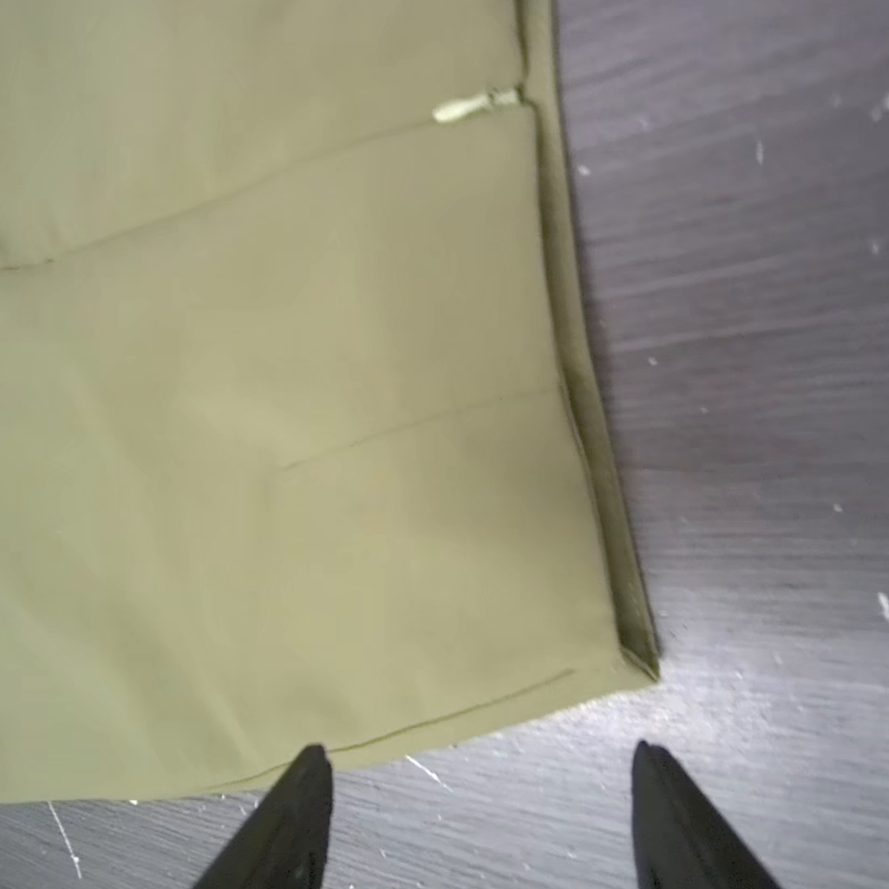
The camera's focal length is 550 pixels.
> What is the forward (approach-axis) distance from the jaw tips to the cloth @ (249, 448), in cm?
11.7
> I need to line up with the cloth. How far sideways, in cm? Count right as positive.
-8.3
